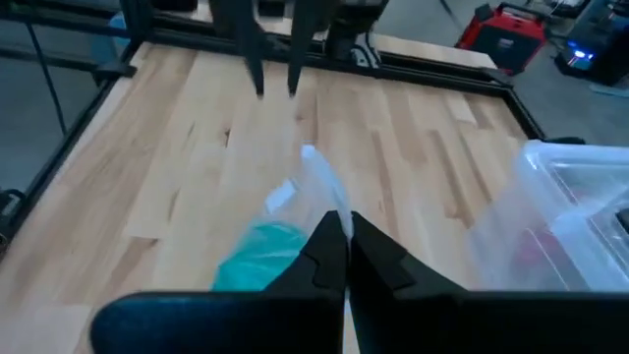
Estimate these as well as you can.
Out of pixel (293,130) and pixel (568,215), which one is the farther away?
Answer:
pixel (293,130)
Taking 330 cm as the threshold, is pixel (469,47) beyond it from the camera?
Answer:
No.
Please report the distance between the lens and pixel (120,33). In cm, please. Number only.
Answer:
54.5
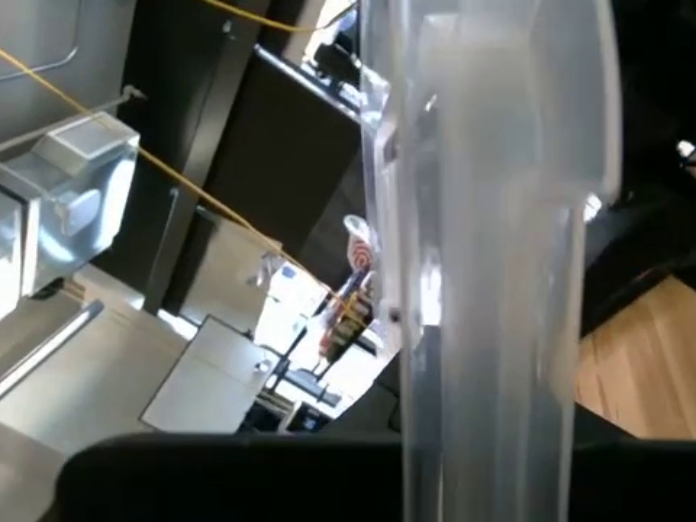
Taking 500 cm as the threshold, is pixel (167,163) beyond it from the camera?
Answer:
No.
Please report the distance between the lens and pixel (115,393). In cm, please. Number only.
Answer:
396.3
